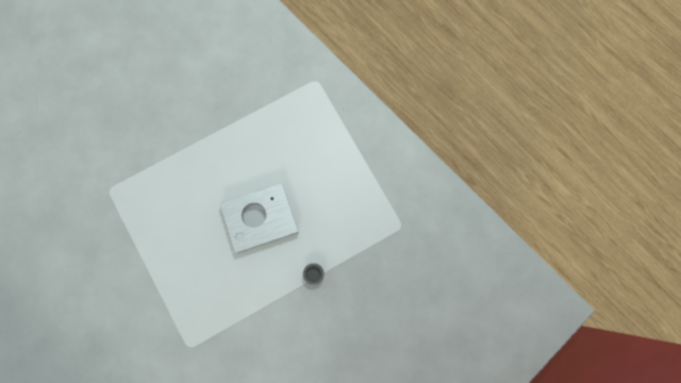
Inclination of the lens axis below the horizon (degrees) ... 81
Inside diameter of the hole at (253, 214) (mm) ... 37
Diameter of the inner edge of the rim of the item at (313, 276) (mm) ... 23
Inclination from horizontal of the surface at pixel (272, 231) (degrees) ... 0
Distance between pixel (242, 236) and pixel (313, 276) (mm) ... 121
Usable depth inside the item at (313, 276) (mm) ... 12
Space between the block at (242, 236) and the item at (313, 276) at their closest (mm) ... 50
